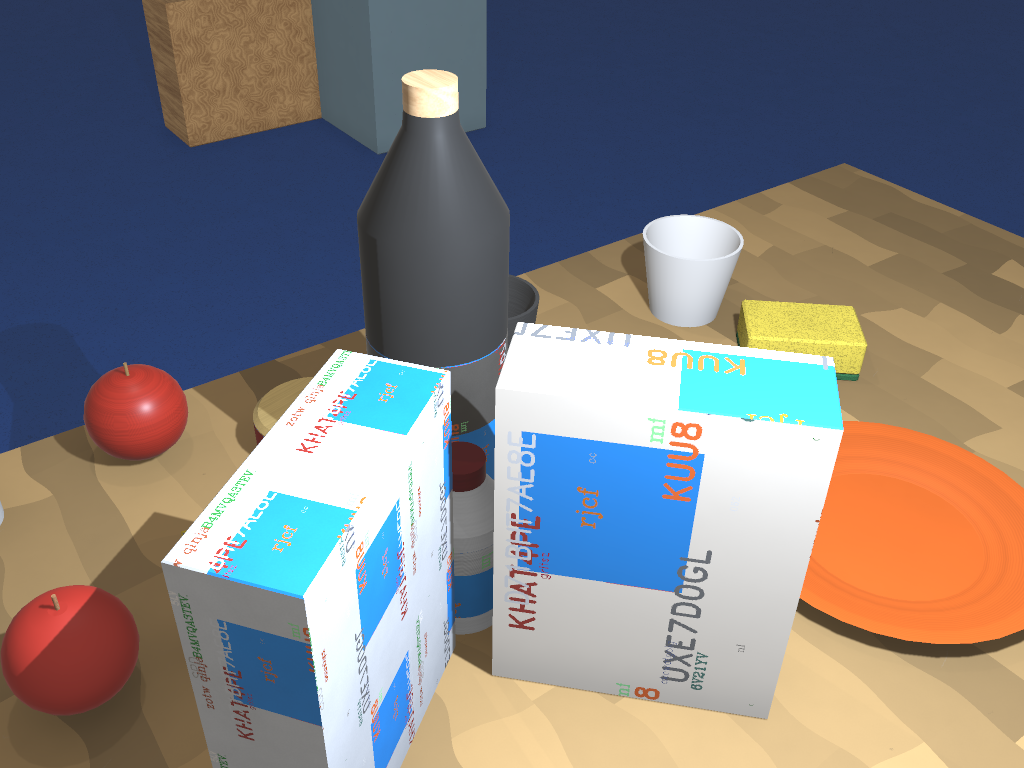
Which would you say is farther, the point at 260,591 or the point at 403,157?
the point at 403,157

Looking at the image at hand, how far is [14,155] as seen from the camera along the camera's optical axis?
2.75 metres

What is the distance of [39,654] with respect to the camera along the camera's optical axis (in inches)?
21.27

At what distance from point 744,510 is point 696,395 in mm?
65

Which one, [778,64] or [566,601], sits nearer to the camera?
[566,601]

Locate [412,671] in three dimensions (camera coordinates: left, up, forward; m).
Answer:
(0.053, -0.153, 0.541)

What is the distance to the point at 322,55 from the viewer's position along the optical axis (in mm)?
2868

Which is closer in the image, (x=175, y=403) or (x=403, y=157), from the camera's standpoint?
(x=403, y=157)

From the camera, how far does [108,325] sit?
6.773 feet

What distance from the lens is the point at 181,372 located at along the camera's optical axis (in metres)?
1.93

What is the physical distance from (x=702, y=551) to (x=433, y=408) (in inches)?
6.17

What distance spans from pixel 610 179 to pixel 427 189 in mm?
2214

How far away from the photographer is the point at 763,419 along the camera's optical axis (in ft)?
1.53

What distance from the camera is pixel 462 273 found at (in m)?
0.56

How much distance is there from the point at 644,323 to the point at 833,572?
1.077 ft

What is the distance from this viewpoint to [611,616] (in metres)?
0.56

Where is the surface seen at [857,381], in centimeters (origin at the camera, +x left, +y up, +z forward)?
(-29.3, 0.2, 86.4)
